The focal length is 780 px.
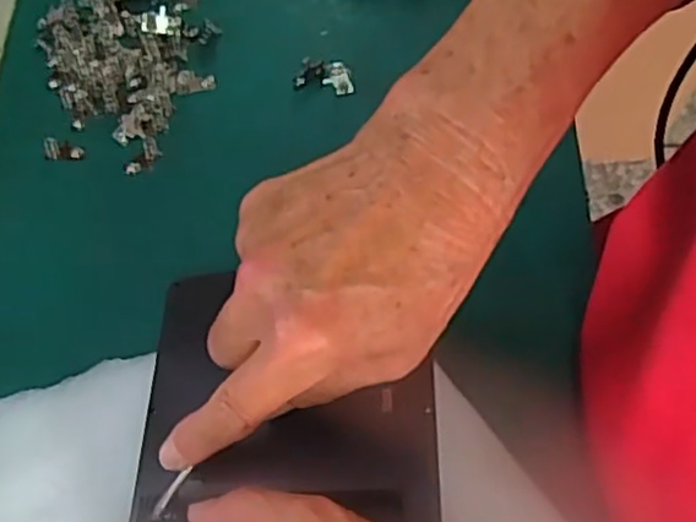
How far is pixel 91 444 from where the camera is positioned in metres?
0.296

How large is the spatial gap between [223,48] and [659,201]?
0.230m

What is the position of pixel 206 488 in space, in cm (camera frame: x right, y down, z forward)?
(-5.3, 8.5, 28.0)

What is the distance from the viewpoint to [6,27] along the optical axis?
1.442 ft

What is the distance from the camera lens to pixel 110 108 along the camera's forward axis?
1.326ft

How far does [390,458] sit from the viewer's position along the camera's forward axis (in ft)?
0.938

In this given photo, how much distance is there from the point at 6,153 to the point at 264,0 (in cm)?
17.1

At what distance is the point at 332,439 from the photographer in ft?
0.944

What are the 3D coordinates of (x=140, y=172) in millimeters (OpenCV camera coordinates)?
(-105, -44, 386)

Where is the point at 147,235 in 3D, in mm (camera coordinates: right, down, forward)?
(-97, -12, 367)

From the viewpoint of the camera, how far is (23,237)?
0.361m

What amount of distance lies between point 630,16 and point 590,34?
0.017 meters

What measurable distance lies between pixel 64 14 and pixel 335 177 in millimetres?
252

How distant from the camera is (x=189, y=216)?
0.376m

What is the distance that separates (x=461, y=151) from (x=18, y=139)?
0.246 meters

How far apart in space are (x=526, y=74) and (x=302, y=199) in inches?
3.08

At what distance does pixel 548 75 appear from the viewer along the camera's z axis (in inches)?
10.34

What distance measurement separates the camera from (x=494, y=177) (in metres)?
0.257
